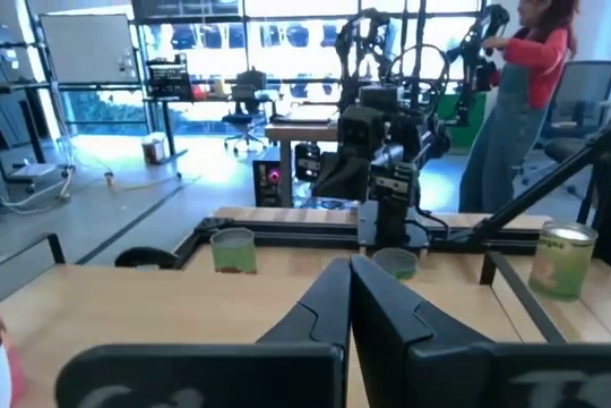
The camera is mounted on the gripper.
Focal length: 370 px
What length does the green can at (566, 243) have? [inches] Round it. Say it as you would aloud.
Four inches
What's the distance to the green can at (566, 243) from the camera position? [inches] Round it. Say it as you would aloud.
Nineteen inches
